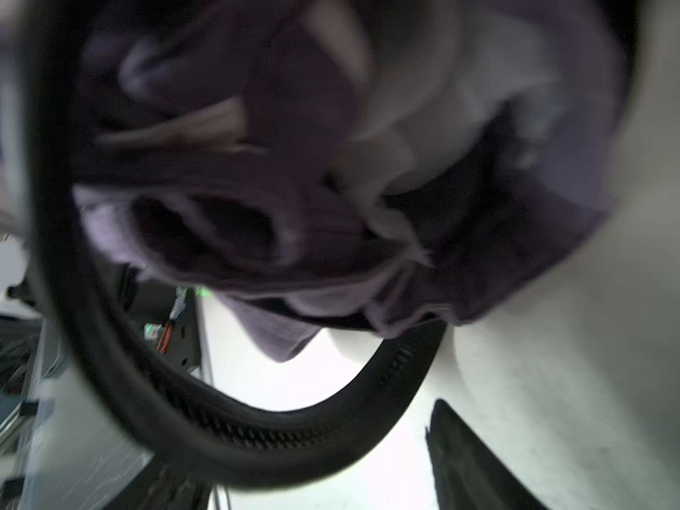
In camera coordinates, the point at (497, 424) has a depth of 17.4 cm.
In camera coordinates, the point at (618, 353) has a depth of 15.6 cm.
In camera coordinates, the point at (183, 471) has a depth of 6.5 cm.
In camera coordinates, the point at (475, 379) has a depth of 18.5 cm.
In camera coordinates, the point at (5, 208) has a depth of 48.3 cm.
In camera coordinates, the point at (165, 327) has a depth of 36.7 cm.
